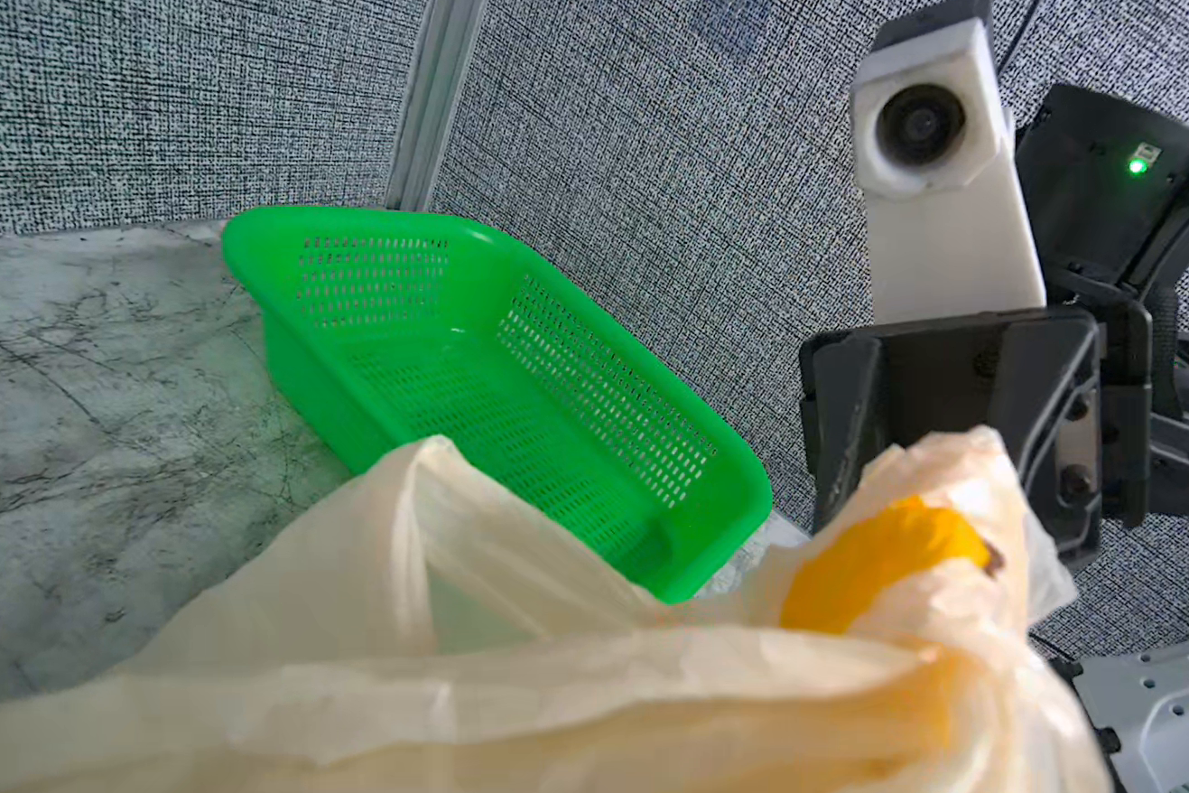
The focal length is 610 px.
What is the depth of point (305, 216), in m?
0.418
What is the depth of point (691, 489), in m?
0.521
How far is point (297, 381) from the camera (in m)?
0.383
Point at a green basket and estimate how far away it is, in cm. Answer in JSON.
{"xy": [429, 333], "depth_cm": 55.5}
